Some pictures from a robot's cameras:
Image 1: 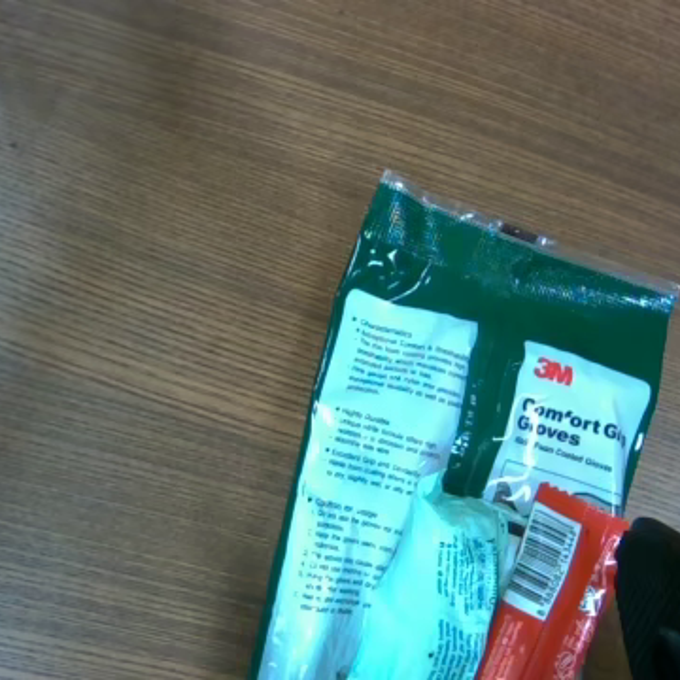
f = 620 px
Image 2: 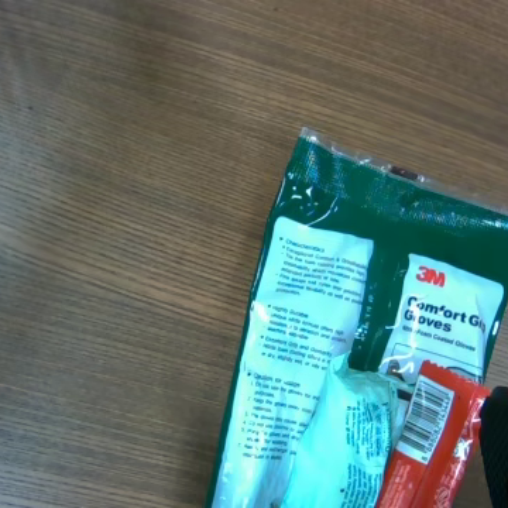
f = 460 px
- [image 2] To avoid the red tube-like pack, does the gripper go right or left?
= left
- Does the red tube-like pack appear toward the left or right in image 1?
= right
